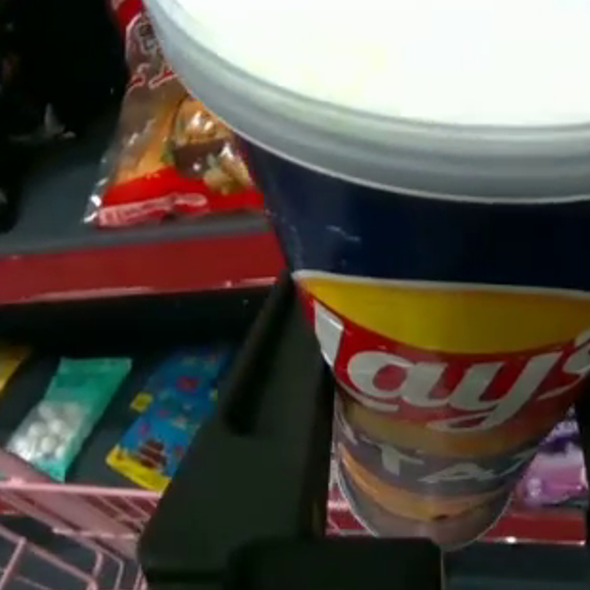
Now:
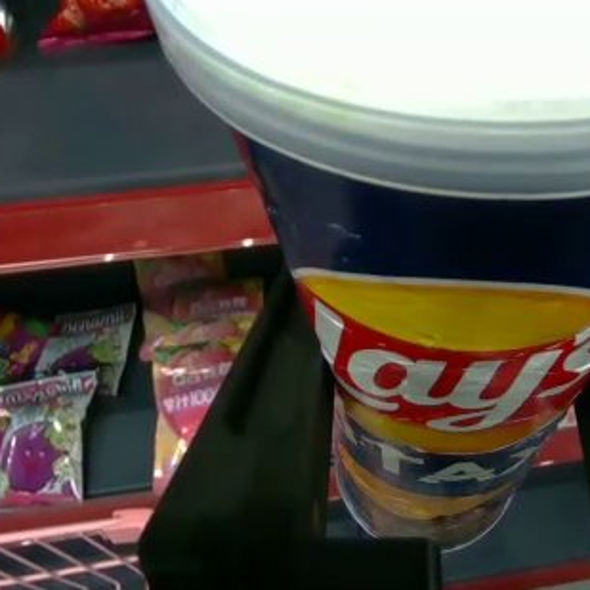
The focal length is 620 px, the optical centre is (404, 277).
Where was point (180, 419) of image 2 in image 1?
hidden
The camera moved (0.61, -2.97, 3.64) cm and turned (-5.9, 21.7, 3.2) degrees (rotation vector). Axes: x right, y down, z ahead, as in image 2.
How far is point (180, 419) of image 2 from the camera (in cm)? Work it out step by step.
Same point in image 1: hidden, so can't triangulate
Estimated depth ≈ 67.9 cm
